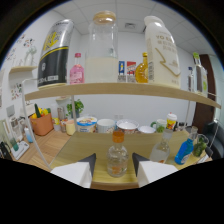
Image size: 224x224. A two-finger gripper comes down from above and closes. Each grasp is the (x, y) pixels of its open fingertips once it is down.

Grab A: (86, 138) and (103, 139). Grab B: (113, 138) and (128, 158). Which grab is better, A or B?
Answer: B

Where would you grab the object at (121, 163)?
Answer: [[102, 150], [133, 147]]

